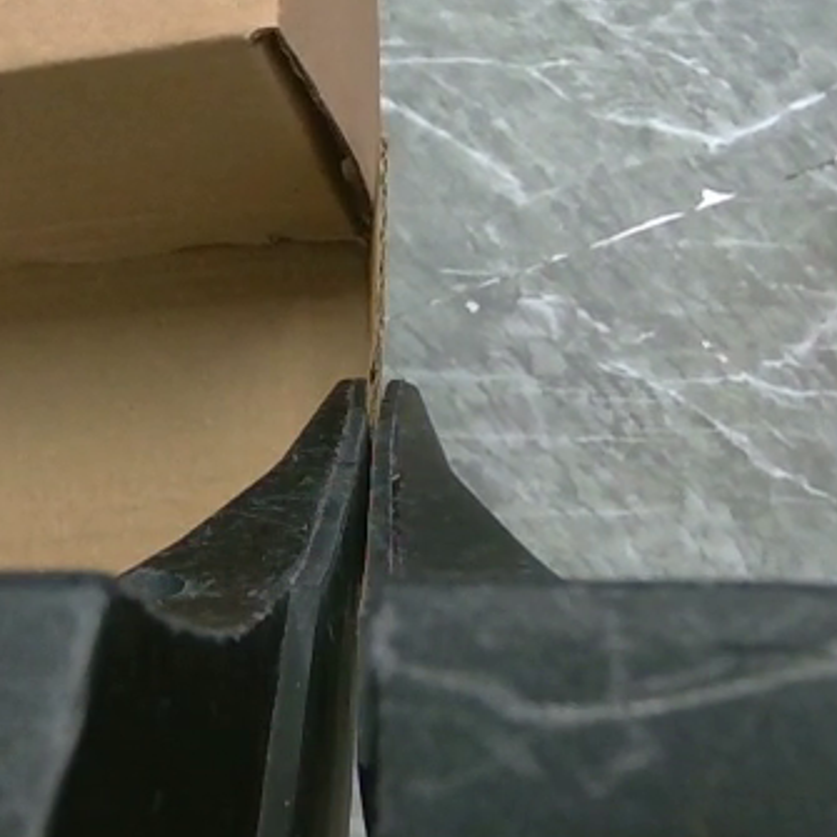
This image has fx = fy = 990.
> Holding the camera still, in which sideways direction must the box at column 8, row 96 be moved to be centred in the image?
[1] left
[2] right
[2]
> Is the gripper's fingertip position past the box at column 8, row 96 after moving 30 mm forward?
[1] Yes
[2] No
[1]
